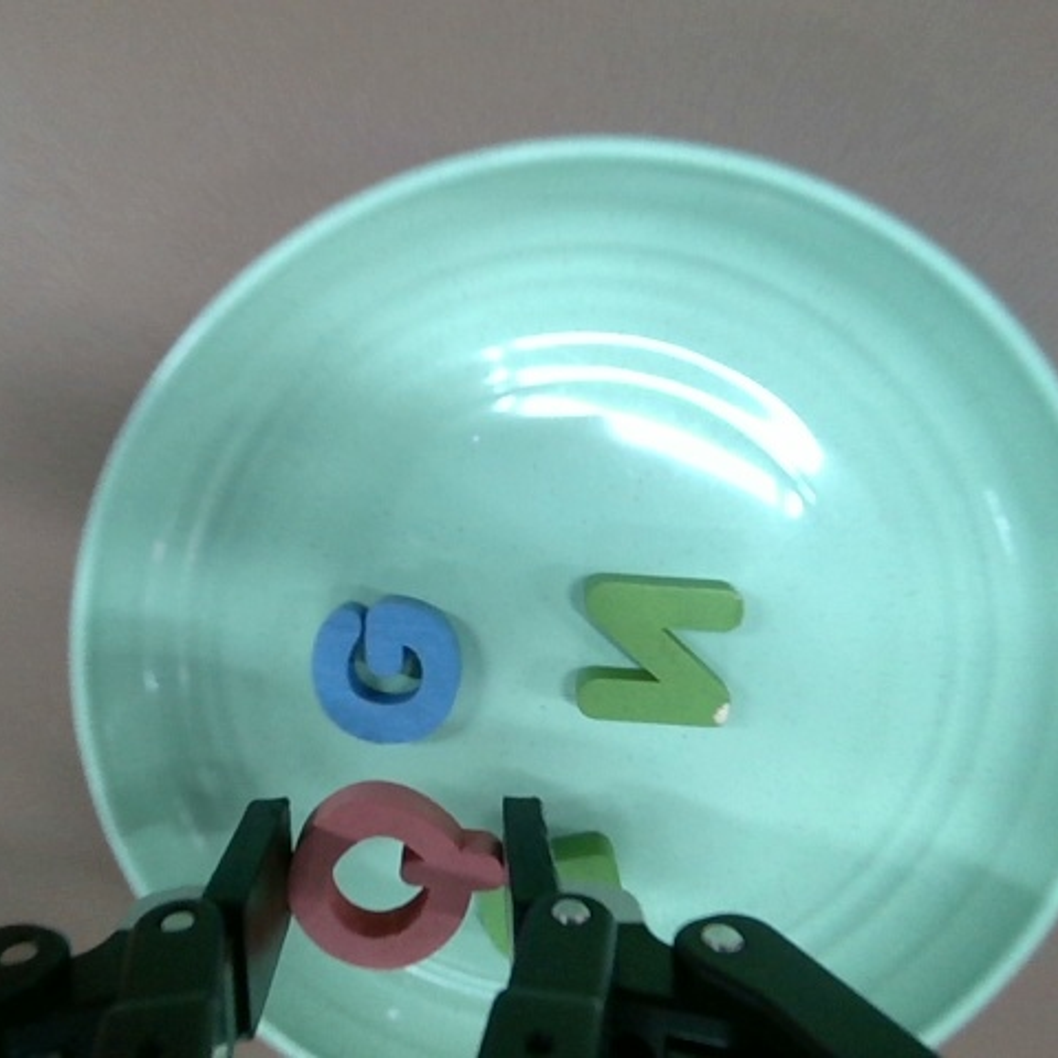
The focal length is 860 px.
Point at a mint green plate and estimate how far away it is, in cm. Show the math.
Location: (541, 364)
Endpoints: (571, 830), (700, 147)
Size in pixels = √((700 − 571)² + (830 − 147)²) = 695 px
True size ≈ 13.9 cm
Depth = focal length × true size / size in pixels = 860 × 13.9 / 695 = 17.2 cm
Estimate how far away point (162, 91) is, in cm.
17.4
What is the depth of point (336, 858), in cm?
14.8
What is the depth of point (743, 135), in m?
0.17
